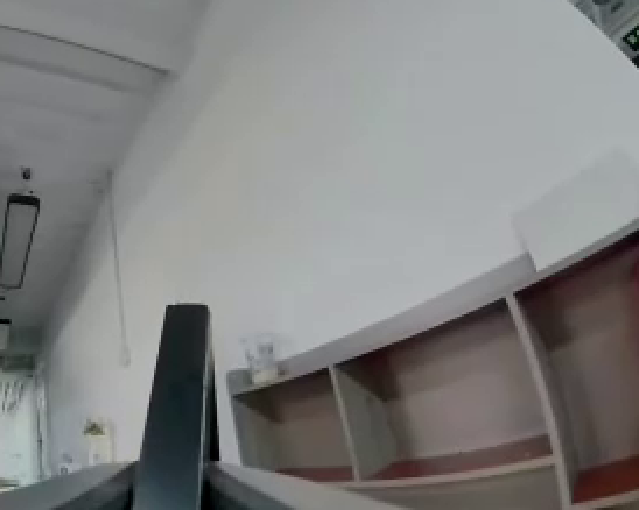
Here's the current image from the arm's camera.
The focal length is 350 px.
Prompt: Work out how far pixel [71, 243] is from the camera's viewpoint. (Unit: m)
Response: Roughly 2.46m.

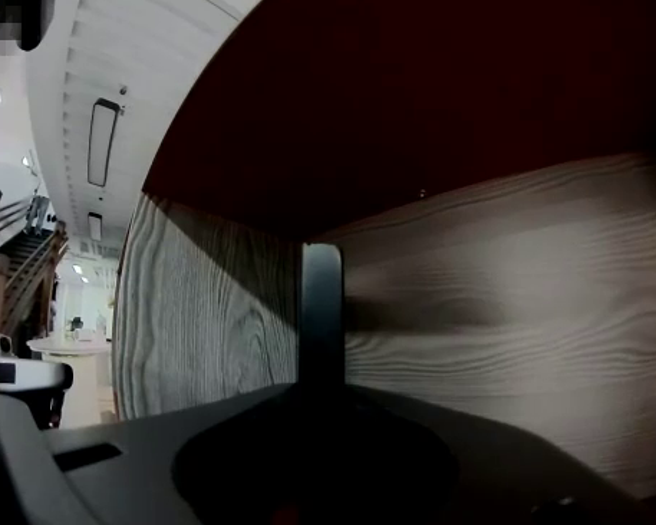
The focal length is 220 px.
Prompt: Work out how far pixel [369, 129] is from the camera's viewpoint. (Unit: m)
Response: Roughly 0.09m.

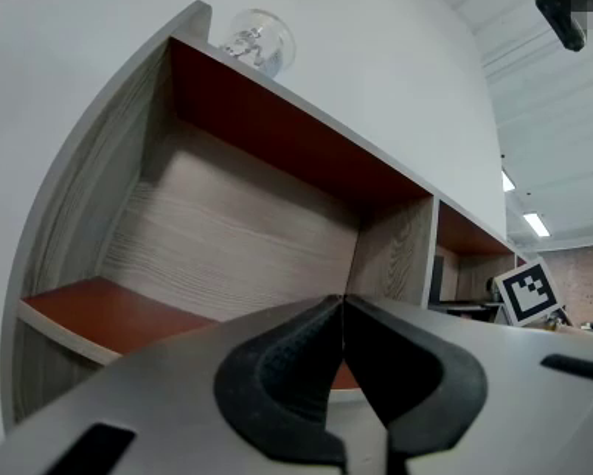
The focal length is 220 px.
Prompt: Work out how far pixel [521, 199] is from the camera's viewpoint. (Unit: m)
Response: Roughly 2.30m.

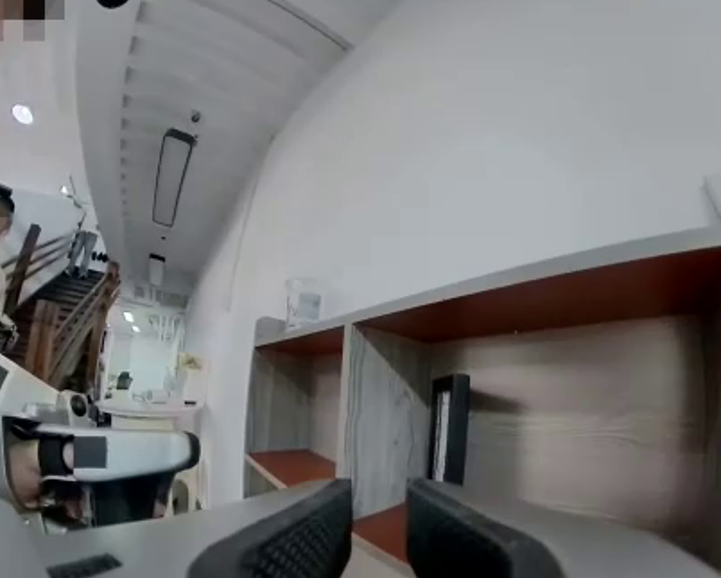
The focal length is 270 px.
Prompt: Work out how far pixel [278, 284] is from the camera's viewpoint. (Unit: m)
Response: Roughly 0.86m.

